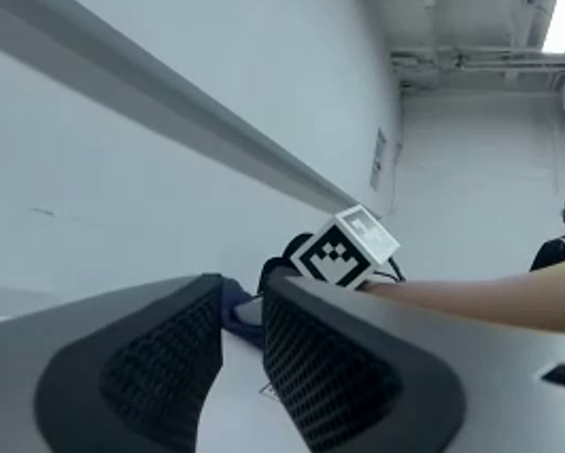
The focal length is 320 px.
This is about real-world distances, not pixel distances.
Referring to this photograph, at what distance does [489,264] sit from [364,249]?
3386 millimetres

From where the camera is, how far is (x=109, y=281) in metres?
1.00

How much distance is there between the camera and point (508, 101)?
2944 millimetres

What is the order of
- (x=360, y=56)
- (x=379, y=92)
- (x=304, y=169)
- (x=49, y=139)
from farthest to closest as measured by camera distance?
(x=379, y=92), (x=360, y=56), (x=304, y=169), (x=49, y=139)

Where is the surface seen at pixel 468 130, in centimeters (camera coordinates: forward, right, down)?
(314.1, 202.2, -91.9)

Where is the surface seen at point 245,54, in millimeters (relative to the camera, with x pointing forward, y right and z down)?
(1067, -132, -635)

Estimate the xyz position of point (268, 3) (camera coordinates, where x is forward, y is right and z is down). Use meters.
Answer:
(1.104, -0.041, -0.909)

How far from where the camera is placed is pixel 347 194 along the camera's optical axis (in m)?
2.34

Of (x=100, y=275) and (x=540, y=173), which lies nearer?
(x=100, y=275)

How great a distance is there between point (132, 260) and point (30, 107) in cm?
60.0

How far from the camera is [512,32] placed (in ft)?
7.05

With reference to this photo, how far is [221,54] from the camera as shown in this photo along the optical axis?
968mm

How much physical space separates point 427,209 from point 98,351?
3603mm

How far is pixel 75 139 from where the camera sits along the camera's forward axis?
76.9 centimetres

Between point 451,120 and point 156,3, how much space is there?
3.41 m

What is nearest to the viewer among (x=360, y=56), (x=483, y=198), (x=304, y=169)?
(x=304, y=169)

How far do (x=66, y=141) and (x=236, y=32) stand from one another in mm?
698

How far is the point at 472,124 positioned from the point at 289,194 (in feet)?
8.25

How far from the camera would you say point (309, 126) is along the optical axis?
5.344ft

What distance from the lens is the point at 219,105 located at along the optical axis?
1.05m

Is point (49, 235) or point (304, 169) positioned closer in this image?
point (49, 235)

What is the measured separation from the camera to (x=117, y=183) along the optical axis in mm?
932
